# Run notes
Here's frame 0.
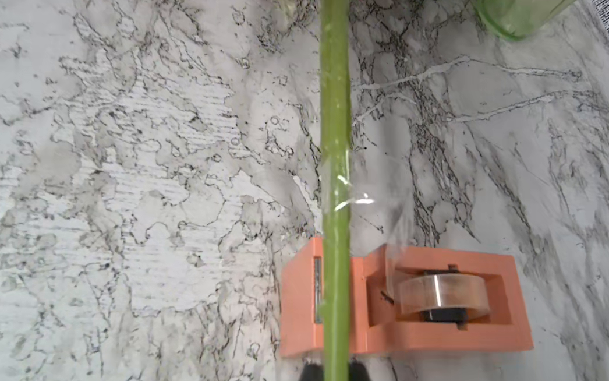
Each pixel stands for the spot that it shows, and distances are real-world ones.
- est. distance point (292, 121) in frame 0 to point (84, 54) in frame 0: 13.2 centimetres.
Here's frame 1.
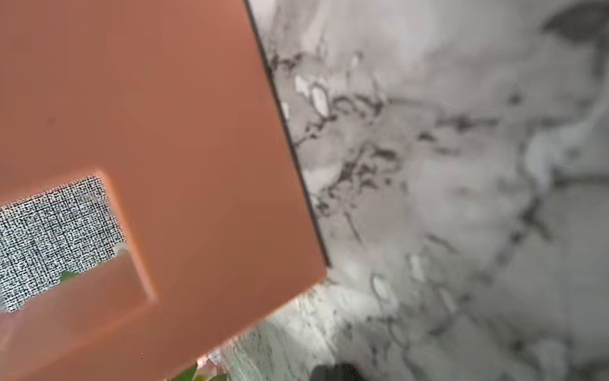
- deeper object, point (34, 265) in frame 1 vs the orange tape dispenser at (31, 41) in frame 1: Point (34, 265) in frame 1.
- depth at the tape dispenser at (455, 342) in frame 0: 17.7 centimetres.
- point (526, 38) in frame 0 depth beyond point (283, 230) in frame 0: 16.8 centimetres.
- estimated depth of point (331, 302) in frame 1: 9.3 centimetres.
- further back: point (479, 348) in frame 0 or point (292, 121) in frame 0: Point (292, 121) in frame 0.
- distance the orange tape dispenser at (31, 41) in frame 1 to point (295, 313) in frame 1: 9.2 centimetres.
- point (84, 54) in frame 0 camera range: 24.5 centimetres.
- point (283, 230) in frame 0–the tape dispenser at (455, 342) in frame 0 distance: 11.1 centimetres.
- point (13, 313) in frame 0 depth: 18.6 centimetres.
